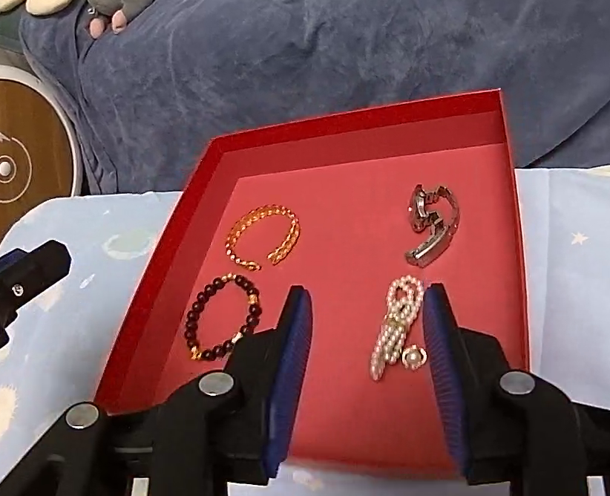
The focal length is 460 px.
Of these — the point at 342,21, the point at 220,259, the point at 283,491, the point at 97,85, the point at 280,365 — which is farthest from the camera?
the point at 97,85

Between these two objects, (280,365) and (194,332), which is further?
(194,332)

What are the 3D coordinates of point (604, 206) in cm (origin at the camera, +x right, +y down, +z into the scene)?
(18.4, -2.1, 23.9)

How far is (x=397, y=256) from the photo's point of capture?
0.292 m

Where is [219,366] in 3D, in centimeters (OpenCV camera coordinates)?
(-5.8, 7.9, 29.4)

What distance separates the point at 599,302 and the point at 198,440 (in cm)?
22.3

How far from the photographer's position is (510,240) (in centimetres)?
26.2

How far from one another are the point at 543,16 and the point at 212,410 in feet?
2.261

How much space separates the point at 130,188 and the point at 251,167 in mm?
921

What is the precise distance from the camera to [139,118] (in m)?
1.033

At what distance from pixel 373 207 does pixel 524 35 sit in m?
0.464

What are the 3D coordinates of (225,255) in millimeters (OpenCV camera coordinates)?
(-62, 7, 356)

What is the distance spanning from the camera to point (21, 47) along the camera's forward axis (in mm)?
1009

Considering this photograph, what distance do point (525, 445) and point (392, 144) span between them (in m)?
0.296

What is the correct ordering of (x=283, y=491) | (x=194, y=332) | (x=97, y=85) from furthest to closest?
1. (x=97, y=85)
2. (x=194, y=332)
3. (x=283, y=491)

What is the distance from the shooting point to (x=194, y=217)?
1.164 feet

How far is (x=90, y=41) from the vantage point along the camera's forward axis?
3.368ft

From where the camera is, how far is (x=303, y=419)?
25.0cm

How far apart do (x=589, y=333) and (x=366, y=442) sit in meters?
0.131

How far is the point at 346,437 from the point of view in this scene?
9.21 inches

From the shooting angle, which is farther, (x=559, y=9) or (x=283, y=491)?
(x=559, y=9)

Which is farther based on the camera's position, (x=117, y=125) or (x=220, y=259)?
(x=117, y=125)

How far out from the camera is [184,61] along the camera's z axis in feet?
2.853
